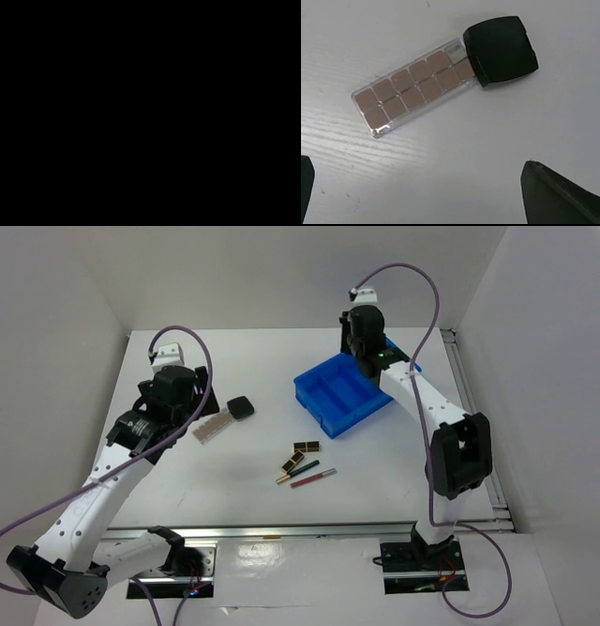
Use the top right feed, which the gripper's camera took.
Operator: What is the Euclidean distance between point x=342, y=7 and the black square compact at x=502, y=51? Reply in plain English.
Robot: That's roughly 17cm.
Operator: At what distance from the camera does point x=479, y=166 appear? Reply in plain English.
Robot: I'd estimate 40cm.
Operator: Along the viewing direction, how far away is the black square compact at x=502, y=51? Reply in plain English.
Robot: Close to 40cm.
